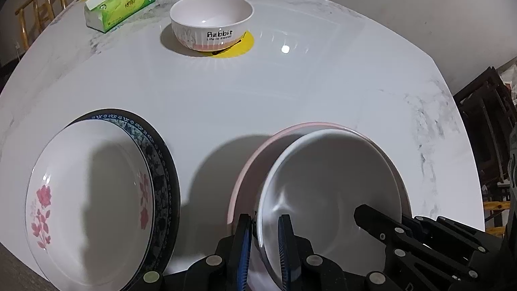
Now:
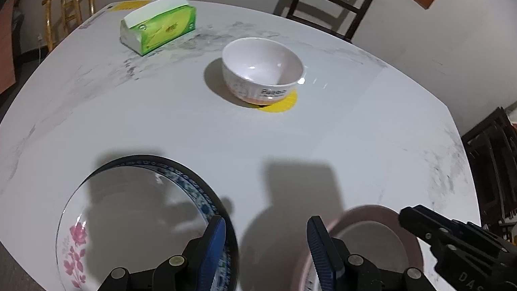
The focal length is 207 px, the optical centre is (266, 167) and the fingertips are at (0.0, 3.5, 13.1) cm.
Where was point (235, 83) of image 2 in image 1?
[182, 33]
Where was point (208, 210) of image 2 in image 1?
[151, 150]
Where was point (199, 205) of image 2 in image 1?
[143, 147]
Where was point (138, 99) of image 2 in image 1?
[99, 69]
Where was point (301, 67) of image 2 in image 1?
[249, 8]
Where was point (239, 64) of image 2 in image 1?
[188, 18]
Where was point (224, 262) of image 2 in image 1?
[166, 202]
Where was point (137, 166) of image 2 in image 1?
[89, 120]
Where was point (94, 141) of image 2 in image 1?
[61, 114]
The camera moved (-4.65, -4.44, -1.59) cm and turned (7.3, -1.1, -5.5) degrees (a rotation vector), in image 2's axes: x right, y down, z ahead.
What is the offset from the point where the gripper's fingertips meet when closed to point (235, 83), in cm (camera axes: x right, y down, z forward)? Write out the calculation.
In image 1: (182, 33)
Lens distortion: too large to triangulate
Depth ≈ 23.9 cm
Right of the camera ≈ -3.9 cm
Down from the camera ≈ -10.3 cm
Offset = (right, down, depth) - fingertips = (-3.9, -10.3, 23.9) - (0.0, 3.5, 13.1) = (-3.9, -13.8, 10.8) cm
Between the fingers? no
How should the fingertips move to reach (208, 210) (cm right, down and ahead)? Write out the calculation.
In image 1: (151, 150)
Lens distortion: too large to triangulate
Depth ≈ 19.1 cm
Right of the camera ≈ -5.7 cm
Down from the camera ≈ 4.1 cm
Offset = (right, down, depth) - fingertips = (-5.7, 4.1, 19.1) - (0.0, 3.5, 13.1) = (-5.7, 0.6, 6.0) cm
Between the fingers? no
